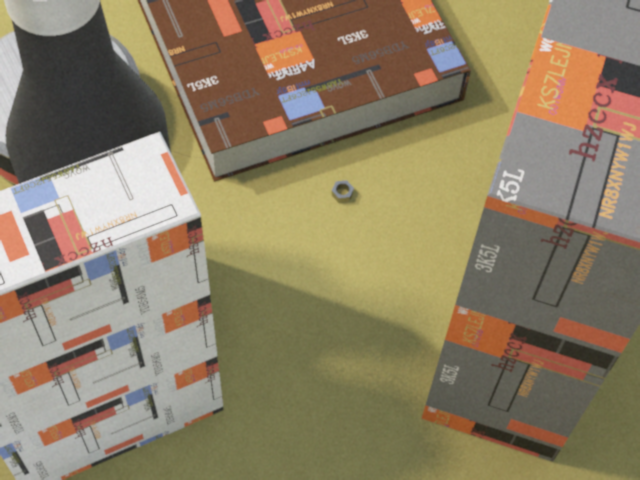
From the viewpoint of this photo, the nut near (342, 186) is 61 cm away.
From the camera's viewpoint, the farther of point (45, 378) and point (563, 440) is point (563, 440).
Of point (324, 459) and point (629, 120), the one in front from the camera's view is point (629, 120).
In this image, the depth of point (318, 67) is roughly 61 cm.
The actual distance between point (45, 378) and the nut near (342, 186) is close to 21 cm.
